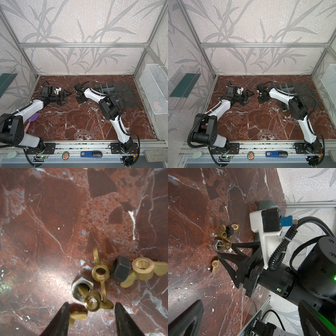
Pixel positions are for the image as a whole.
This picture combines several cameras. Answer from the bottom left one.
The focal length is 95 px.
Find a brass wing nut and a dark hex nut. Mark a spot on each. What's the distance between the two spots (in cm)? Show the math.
Brass wing nut: pixel (92, 303), depth ≈ 8.7 cm
Dark hex nut: pixel (121, 270), depth ≈ 8.1 cm
Difference across the image ≈ 3.8 cm
Depth difference = 8.7 − 8.1 = 0.6 cm
Total distance = √(difference across the image² + depth difference²) = √(3.8² + 0.6²) = 3.8 cm
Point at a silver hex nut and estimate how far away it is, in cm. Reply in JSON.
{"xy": [74, 290], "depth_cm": 9.7}
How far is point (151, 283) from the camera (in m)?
0.101
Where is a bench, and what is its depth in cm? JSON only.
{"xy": [32, 226], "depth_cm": 10.4}
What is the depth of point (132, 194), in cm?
9.0
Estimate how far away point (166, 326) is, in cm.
10.6
